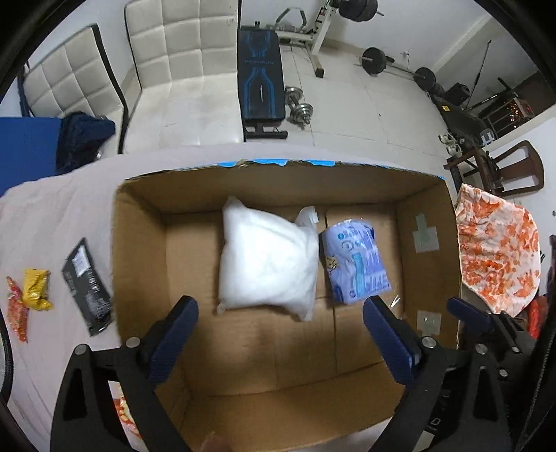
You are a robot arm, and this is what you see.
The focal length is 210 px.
**Question:** From the camera, how far is the blue snack packet located at (358, 264)? No need to be exact. Spell it out.
**Answer:** Twenty-three centimetres.

**Question:** Quick one: depth of the bench located at (261, 80)? No need to be exact. Spell it out.
**Answer:** Ninety-nine centimetres.

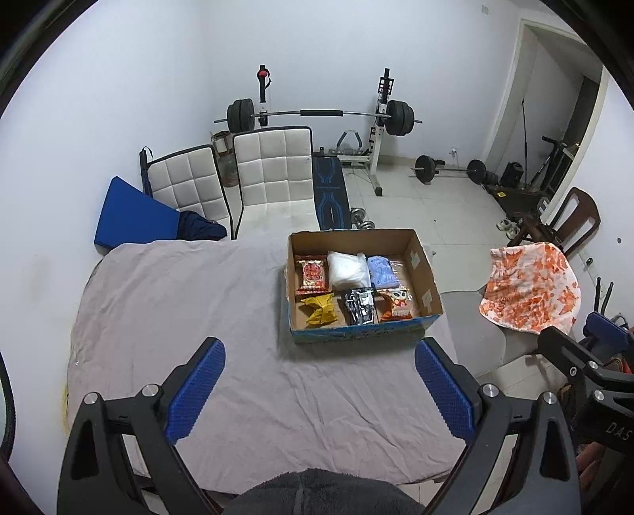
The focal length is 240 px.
**Question:** From the camera, how far is the white bag located at (347, 269)? No need to be exact. Spell it out.
**Answer:** Sixty centimetres.

**Question:** Quick one: depth of the red packet located at (312, 274)? No need to be exact. Spell it out.
**Answer:** Sixty-two centimetres.

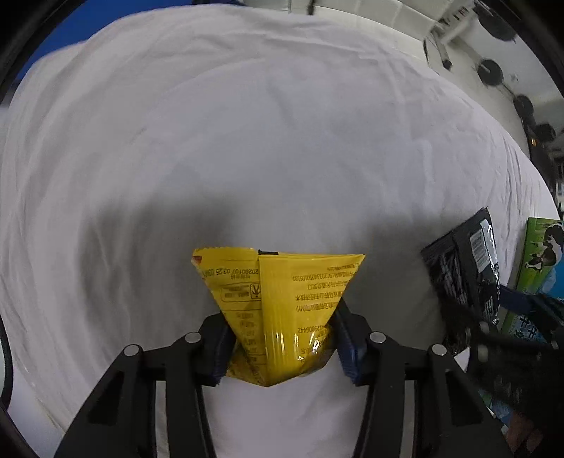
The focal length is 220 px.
**Question:** From the camera, how far is the spot at (375, 288)? No need to be exact. Spell it out.
**Answer:** Twelve centimetres.

**Question:** Quick one: depth of the yellow packet located at (279, 314)? No need to be exact. Spell it out.
**Answer:** Eight centimetres.

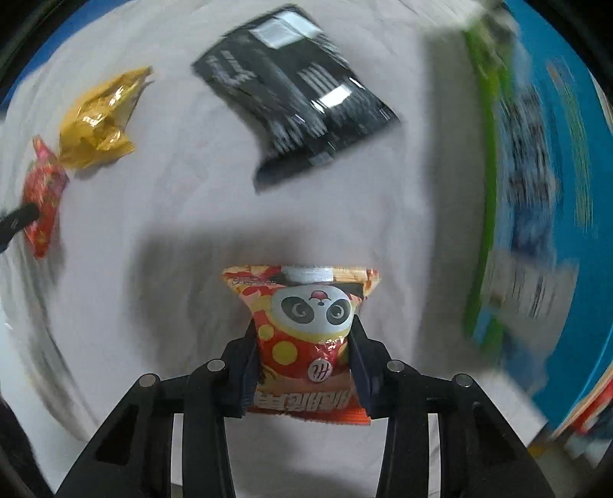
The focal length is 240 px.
**Question:** From the camera, how far is the spot at (479, 186)? No need to be exact. Spell it out.
**Answer:** Thirteen centimetres.

**Question:** Quick one: depth of the spot at (423, 315)? No need to be exact. Spell it out.
**Answer:** Fifteen centimetres.

